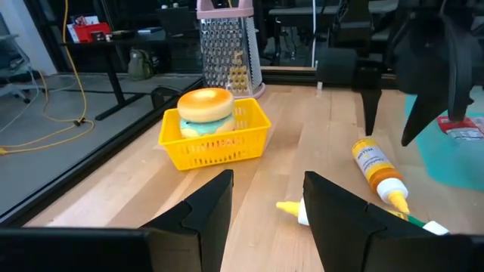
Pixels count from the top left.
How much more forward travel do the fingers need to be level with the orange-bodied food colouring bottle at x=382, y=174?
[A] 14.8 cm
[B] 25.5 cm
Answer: [A] 14.8 cm
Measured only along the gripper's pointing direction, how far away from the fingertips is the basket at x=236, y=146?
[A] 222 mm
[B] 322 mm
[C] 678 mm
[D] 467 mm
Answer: [A] 222 mm
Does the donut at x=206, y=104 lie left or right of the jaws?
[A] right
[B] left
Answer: [B] left
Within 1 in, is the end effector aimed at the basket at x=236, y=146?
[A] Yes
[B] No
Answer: [B] No
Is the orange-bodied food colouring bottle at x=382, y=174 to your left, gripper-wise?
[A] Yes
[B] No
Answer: [B] No
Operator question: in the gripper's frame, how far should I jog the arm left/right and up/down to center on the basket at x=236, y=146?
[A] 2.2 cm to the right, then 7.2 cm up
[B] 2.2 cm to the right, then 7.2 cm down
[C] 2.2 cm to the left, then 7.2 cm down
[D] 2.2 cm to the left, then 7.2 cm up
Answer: [C] 2.2 cm to the left, then 7.2 cm down
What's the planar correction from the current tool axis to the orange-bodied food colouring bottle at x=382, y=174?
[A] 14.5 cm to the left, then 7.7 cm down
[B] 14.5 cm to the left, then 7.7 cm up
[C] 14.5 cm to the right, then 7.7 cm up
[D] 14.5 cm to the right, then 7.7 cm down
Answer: [D] 14.5 cm to the right, then 7.7 cm down
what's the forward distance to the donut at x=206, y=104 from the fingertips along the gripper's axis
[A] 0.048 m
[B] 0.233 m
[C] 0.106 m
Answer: [B] 0.233 m
